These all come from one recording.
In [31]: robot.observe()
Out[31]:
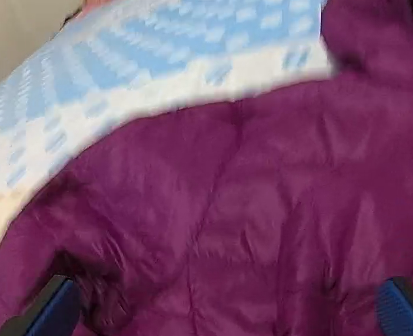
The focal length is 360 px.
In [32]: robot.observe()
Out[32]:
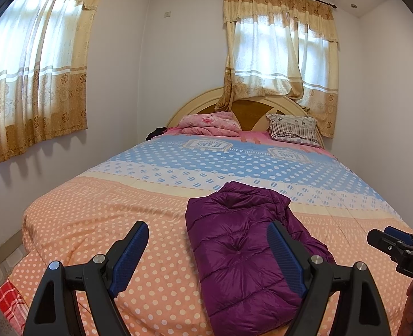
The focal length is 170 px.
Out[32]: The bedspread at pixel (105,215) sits 414 millimetres from the camera.
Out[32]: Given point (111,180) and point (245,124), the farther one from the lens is point (245,124).
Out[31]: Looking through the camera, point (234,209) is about 172 millimetres away.
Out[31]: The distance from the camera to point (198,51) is 405 millimetres.
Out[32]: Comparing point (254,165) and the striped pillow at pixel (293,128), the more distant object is the striped pillow at pixel (293,128).
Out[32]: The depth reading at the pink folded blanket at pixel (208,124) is 1542 millimetres.
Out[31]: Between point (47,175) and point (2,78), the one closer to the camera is point (47,175).
